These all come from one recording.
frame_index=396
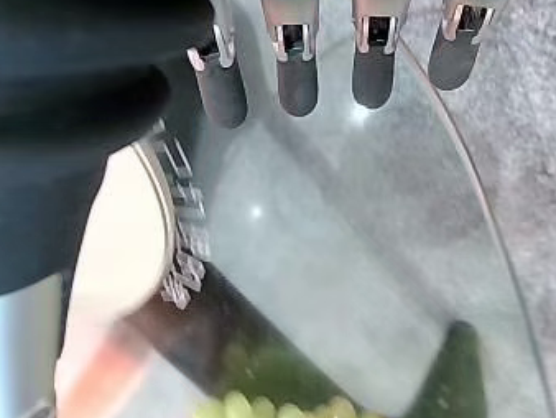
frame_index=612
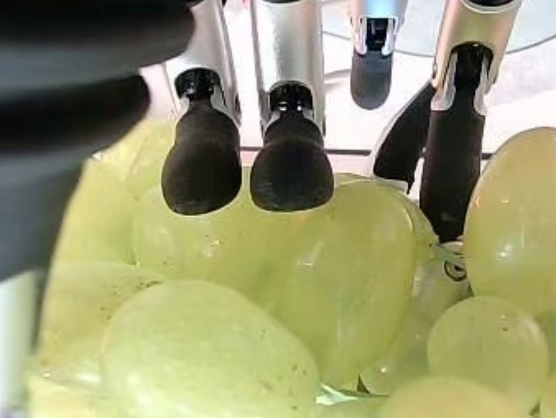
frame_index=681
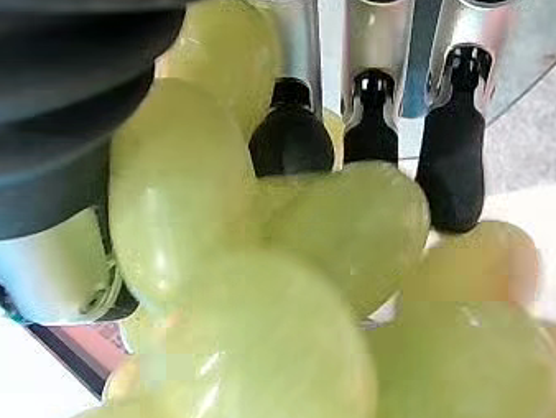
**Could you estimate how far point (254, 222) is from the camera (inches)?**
3.0 inches

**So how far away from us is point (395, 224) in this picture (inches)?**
3.0 inches

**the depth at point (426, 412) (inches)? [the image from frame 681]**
2.6 inches

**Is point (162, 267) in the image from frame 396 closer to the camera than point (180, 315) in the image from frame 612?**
Nope

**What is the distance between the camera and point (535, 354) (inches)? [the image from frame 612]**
2.8 inches

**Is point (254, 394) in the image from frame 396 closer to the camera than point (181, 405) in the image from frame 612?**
Nope

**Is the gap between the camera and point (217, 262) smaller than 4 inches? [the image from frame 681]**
Yep

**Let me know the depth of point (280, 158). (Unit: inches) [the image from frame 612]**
3.6 inches

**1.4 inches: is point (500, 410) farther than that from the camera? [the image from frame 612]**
Yep

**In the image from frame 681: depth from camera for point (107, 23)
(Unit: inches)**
2.3 inches

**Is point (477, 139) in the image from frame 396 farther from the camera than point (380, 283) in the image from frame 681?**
Yep

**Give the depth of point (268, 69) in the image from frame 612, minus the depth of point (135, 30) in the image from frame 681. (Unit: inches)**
2.4 inches

